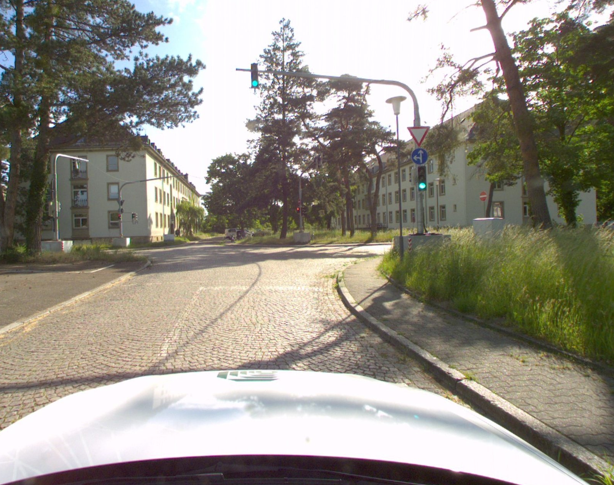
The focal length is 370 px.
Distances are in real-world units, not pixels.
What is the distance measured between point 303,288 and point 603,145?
74.9 ft

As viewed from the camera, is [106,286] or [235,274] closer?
[106,286]

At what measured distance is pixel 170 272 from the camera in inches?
531

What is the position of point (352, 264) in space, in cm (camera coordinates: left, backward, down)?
(-165, -1547, 86)

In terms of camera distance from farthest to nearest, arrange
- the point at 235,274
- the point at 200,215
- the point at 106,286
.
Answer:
1. the point at 200,215
2. the point at 235,274
3. the point at 106,286

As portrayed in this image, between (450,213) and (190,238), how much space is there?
37579mm

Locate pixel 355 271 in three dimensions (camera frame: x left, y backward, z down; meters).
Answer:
(-1.47, -12.84, 0.94)

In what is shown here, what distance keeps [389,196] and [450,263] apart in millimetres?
67719

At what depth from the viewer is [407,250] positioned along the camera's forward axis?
12.7 meters

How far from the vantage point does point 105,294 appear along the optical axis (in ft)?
29.1

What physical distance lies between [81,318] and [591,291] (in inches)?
301

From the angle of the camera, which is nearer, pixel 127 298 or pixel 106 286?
pixel 127 298

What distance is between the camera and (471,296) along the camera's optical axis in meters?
6.70

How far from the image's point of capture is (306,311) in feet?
23.4

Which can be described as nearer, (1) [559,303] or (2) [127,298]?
(1) [559,303]

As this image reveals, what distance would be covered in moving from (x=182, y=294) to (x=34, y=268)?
33.4 ft

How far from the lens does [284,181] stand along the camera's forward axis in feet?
136

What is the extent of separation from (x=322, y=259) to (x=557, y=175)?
1652cm

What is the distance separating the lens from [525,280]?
6.16 metres

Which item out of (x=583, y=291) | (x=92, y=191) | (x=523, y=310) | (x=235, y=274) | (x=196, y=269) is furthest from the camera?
(x=92, y=191)

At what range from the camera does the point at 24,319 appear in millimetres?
6358

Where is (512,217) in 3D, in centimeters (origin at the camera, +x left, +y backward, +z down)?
(-2499, -5196, -325)

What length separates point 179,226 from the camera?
67.2 metres
